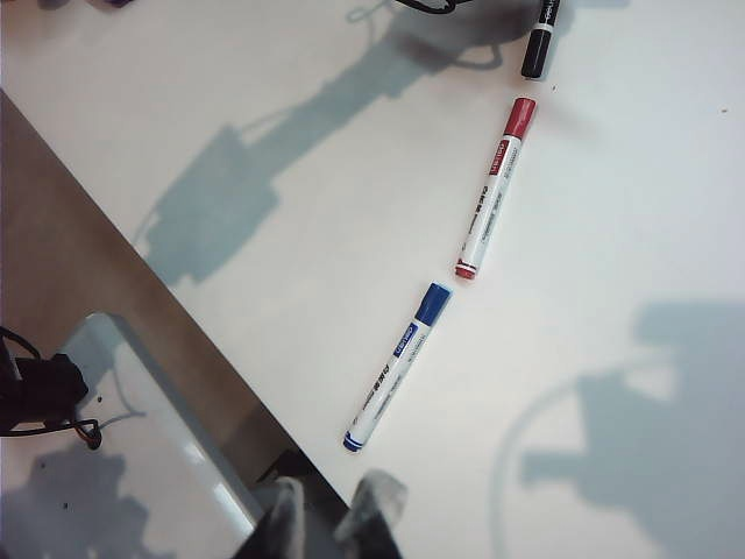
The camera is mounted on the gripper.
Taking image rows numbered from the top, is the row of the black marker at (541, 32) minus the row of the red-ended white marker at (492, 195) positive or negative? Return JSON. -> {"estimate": "negative"}
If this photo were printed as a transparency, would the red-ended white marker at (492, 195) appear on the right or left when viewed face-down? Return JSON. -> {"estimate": "left"}
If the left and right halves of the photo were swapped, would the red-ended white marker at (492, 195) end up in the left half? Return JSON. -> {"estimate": "yes"}
